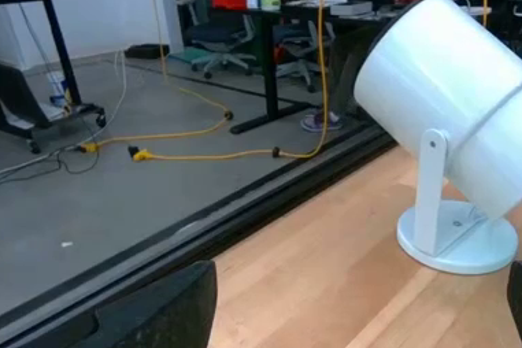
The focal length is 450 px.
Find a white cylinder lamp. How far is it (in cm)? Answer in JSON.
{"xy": [445, 82], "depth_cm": 30.2}
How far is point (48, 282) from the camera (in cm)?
141.0
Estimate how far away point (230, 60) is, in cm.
347.1
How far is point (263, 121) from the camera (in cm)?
258.2
